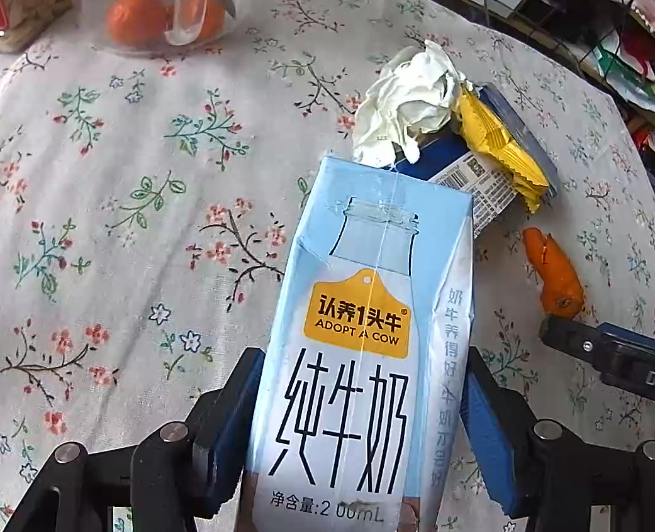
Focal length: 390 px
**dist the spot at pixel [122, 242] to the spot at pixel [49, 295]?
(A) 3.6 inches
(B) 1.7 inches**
B

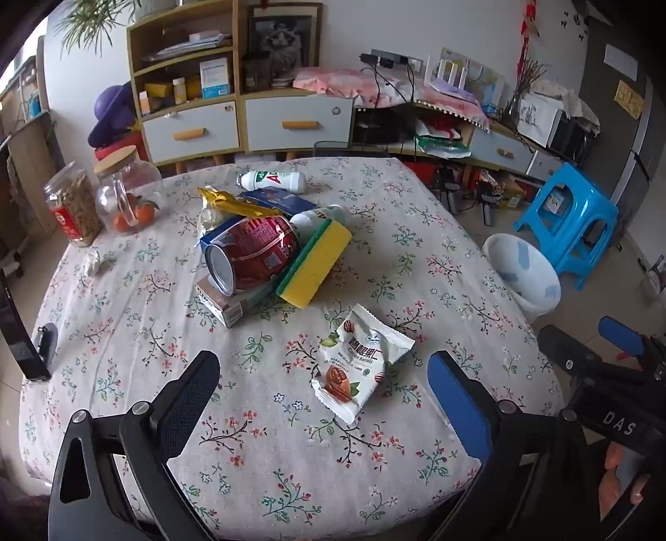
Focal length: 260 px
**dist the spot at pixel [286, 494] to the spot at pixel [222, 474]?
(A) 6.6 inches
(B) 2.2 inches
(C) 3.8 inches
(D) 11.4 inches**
B

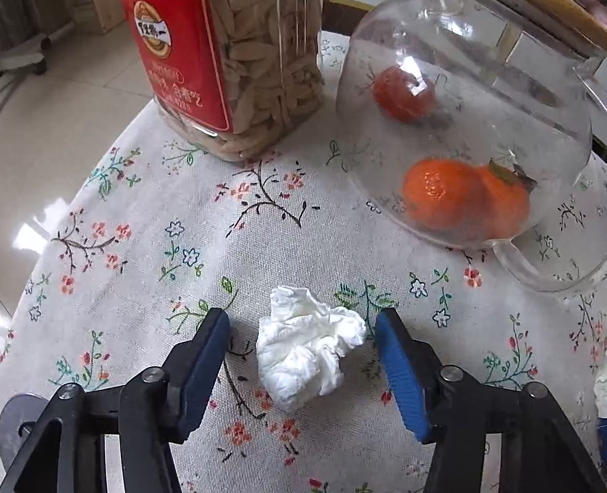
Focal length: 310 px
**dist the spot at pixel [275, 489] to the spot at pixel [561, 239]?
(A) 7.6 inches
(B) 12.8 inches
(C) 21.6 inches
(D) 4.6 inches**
A

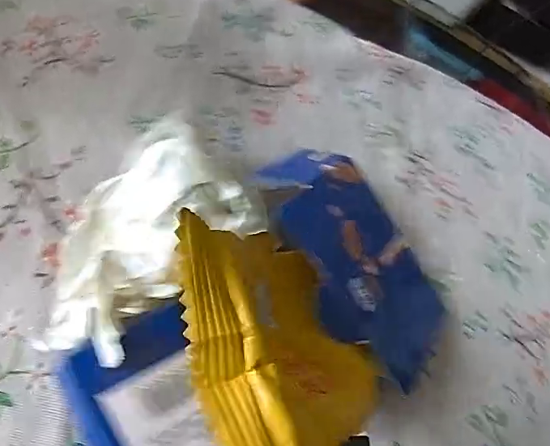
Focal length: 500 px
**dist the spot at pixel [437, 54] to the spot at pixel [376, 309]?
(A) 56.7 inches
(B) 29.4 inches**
B

